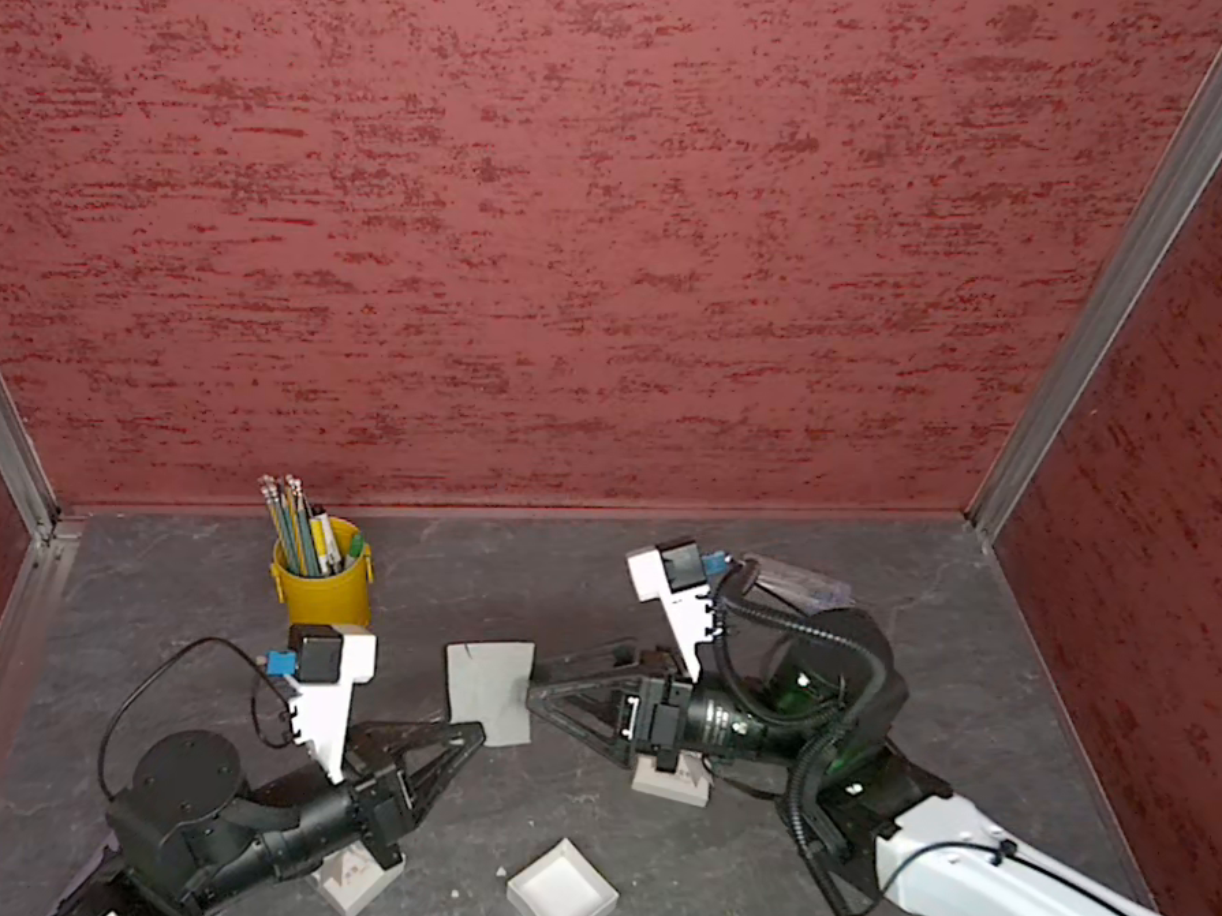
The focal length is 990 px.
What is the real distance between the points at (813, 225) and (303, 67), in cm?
49.8
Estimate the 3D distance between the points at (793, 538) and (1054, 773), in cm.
38.4
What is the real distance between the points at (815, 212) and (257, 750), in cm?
74.4
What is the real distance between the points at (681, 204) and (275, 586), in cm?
55.7
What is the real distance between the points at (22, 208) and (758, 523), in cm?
88.9
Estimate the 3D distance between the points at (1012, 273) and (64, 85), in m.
0.932
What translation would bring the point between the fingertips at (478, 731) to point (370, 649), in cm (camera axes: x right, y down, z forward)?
-6.5, -5.7, -6.2
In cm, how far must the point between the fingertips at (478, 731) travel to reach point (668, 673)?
13.0
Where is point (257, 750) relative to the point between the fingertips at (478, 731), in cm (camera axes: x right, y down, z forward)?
-13.6, 0.6, -4.7
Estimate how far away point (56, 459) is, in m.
1.216
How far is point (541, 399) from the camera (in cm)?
112.5
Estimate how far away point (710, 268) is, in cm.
99.6
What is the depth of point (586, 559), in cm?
120.0
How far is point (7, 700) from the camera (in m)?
1.097
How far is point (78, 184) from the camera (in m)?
0.937
